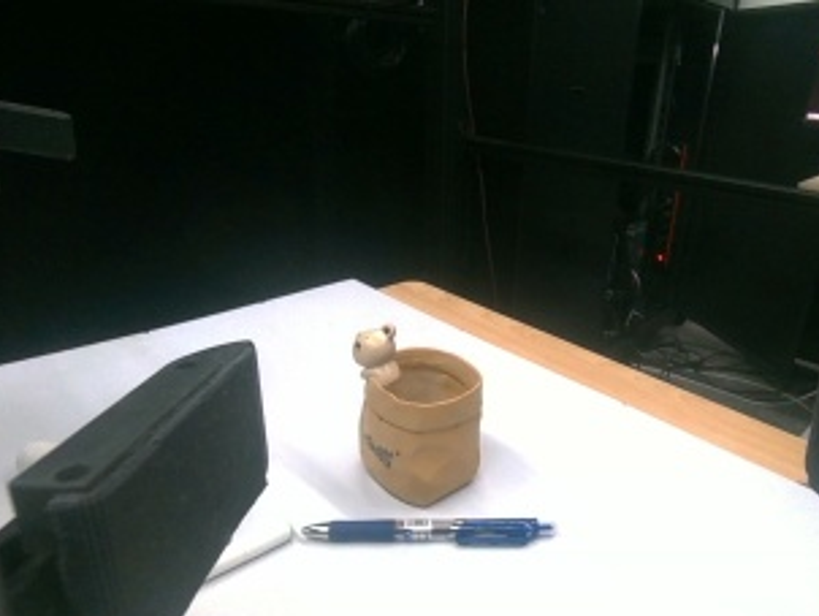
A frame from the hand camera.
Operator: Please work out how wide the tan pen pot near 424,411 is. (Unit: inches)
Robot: roughly 2.9 in
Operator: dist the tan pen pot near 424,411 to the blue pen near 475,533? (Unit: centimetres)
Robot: Just about 7.9 cm.
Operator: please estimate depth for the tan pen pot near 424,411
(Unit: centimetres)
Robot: Somewhere near 34.5 cm.
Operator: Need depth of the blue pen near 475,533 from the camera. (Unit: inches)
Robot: Roughly 13.7 in.
